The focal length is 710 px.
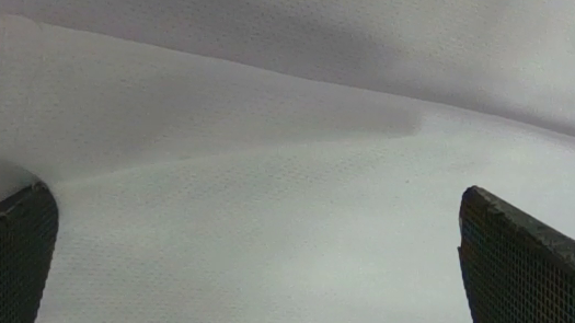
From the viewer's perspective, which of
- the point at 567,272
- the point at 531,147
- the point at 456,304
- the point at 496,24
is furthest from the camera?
the point at 456,304

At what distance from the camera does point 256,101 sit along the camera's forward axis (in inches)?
6.09

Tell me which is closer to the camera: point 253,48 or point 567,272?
point 567,272

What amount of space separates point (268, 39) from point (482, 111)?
66 millimetres

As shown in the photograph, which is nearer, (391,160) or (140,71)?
(140,71)

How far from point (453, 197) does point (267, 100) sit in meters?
0.070

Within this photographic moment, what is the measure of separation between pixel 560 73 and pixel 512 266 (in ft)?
0.271

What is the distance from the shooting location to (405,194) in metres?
0.191

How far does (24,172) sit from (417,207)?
0.340 feet

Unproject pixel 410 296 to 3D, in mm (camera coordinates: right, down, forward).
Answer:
(37, 40, 221)

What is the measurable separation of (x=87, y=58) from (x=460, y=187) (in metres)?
0.109

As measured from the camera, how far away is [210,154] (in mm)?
159

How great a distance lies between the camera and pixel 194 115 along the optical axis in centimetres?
15.1

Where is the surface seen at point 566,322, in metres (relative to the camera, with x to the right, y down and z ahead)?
(0.038, 0.022, 0.100)

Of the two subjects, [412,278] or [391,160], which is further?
[412,278]

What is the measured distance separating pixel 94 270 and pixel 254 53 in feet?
0.216

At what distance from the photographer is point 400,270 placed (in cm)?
21.1

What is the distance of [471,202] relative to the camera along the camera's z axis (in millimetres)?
141

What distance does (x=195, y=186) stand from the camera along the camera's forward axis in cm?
16.3

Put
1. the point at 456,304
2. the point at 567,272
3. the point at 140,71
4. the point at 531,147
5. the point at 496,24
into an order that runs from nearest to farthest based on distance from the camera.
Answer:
the point at 567,272
the point at 140,71
the point at 496,24
the point at 531,147
the point at 456,304

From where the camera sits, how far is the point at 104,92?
14.0cm

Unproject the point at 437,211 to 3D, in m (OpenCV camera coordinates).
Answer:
(0.041, 0.014, 0.200)

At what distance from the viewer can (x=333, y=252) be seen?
19.6 centimetres
